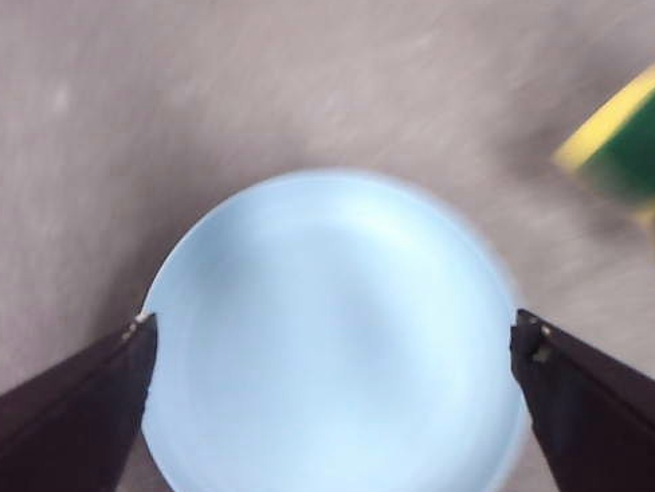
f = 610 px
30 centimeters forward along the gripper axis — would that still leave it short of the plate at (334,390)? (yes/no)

No

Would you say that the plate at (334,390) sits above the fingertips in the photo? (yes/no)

No

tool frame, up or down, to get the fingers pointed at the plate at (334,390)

Down

